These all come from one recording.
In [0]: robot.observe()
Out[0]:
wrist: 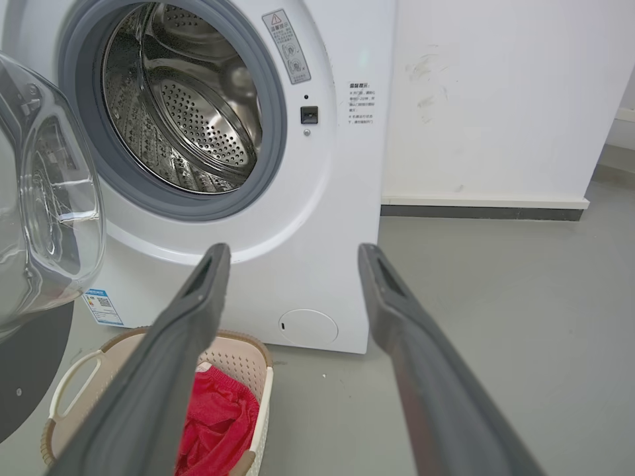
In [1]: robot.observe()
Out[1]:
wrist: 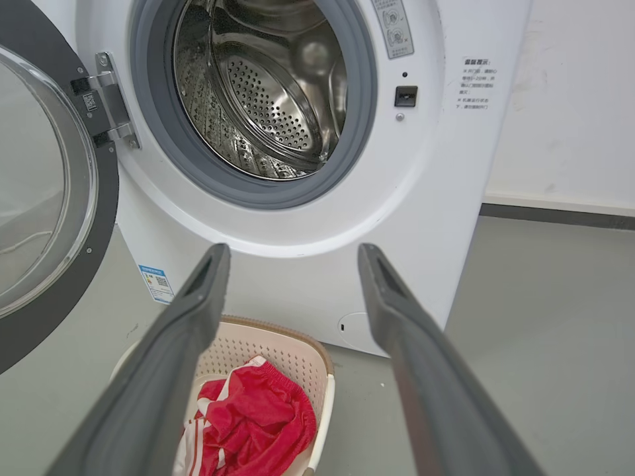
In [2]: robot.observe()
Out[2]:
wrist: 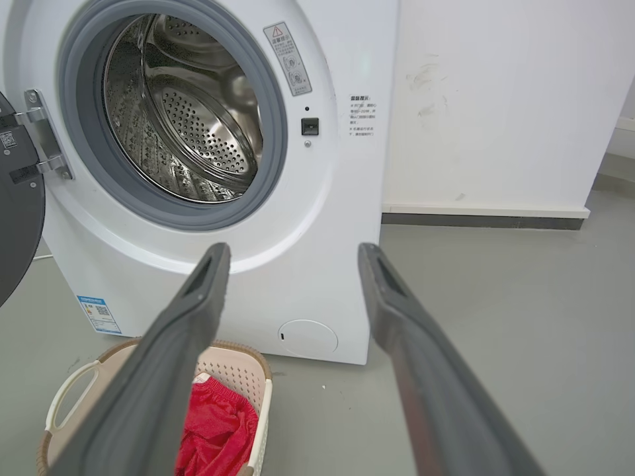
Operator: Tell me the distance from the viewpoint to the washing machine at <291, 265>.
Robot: 52.3 cm.
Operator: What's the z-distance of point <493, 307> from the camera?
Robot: 81.0 cm.
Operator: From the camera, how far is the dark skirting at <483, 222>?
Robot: 109.1 cm.
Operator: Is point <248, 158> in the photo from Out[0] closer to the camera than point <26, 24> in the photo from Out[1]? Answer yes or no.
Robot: No.
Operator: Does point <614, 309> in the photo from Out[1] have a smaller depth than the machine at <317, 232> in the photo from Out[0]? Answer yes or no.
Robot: No.
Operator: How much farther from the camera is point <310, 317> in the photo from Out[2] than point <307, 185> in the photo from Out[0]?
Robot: 11.2 cm.
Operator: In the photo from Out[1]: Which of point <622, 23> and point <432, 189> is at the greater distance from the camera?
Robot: Point <622, 23>.
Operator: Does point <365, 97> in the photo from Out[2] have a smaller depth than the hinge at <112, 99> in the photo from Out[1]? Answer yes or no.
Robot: Yes.
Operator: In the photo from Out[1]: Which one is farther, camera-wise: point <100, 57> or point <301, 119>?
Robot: Point <301, 119>.
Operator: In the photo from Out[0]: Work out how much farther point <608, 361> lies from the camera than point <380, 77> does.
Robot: 29.3 cm.
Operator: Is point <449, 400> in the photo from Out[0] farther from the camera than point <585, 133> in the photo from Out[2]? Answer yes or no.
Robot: No.
